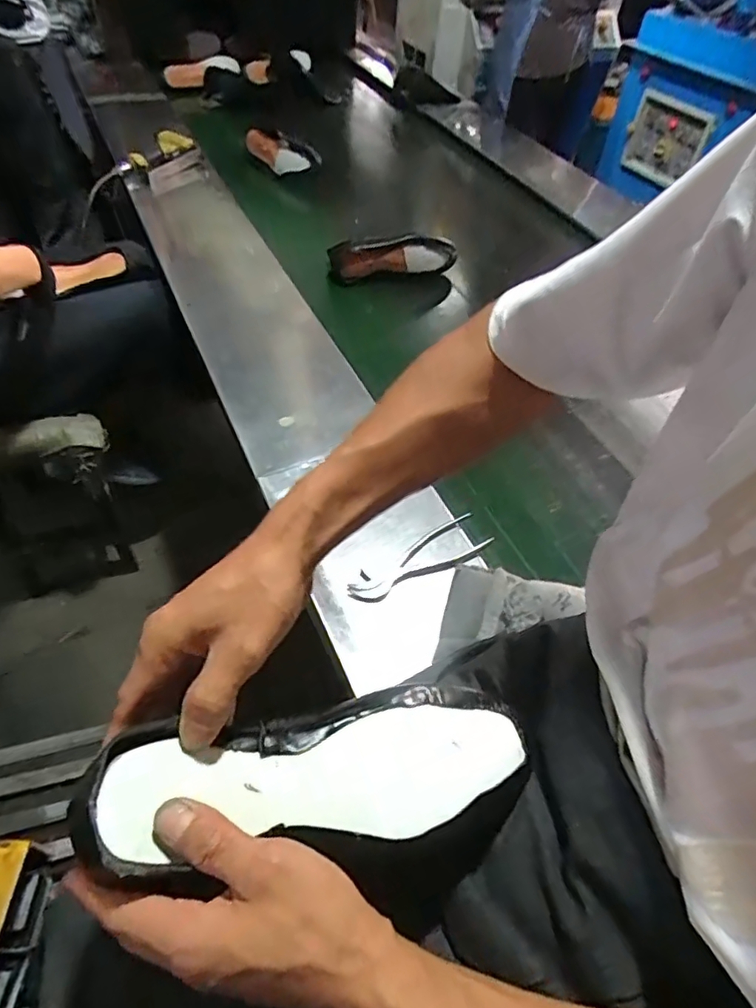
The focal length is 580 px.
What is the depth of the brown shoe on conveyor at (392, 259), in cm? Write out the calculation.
Endpoints: (329, 265), (456, 250)
True size ~ 26.4 cm
Size in the image = sqrt((456 - 329)**2 + (265 - 250)**2) = 128 px
Depth = focal length * true size / size in the image = 580 * 26.4 / 128 = 119.6 cm
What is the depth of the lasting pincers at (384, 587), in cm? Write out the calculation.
Endpoints: (366, 604), (493, 537)
True size ~ 18.2 cm
Size in the image = sqrt((493 - 366)**2 + (604 - 537)**2) = 144 px
Depth = focal length * true size / size in the image = 580 * 18.2 / 144 = 73.3 cm
